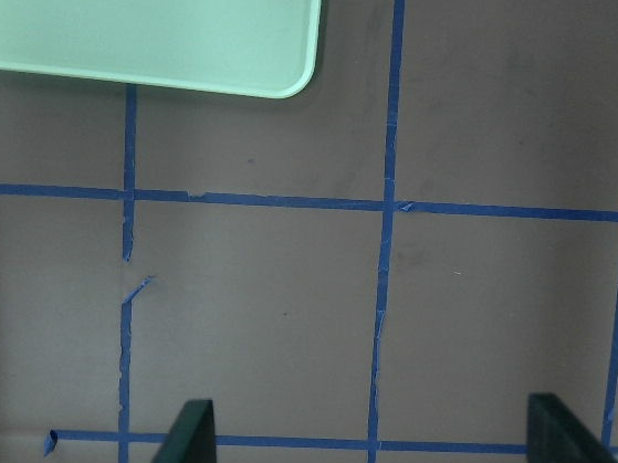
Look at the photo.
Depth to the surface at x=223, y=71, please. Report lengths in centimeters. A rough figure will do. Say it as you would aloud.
forty-seven centimetres
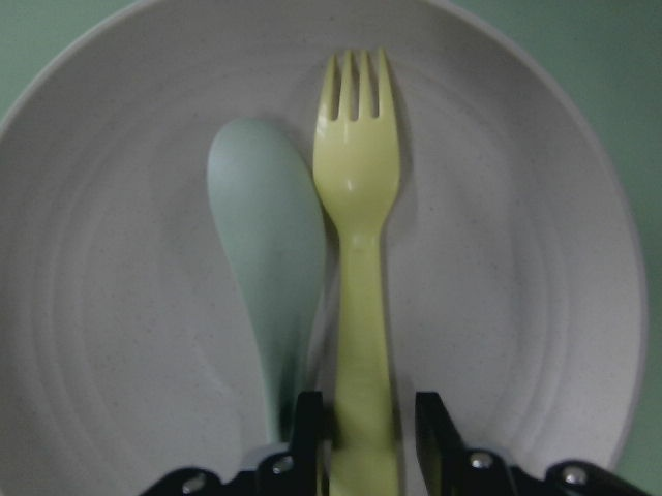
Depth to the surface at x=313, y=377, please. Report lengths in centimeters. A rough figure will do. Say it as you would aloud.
sixteen centimetres
